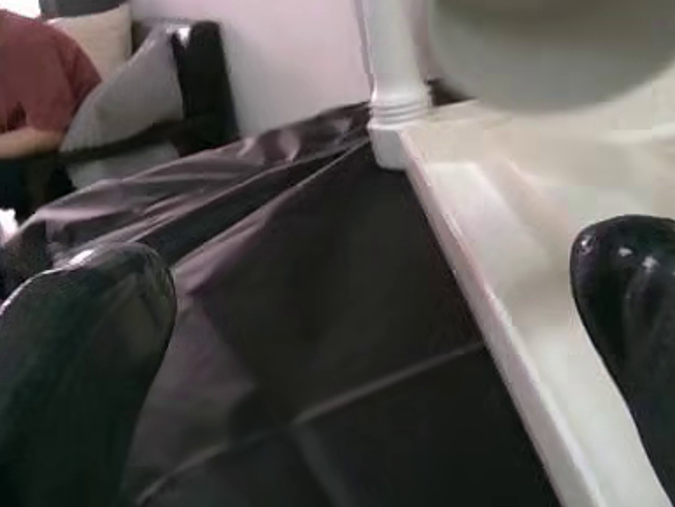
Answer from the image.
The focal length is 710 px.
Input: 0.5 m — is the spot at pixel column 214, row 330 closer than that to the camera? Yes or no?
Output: yes
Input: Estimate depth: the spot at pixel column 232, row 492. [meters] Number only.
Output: 0.260
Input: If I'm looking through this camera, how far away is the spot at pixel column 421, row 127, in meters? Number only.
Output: 0.496
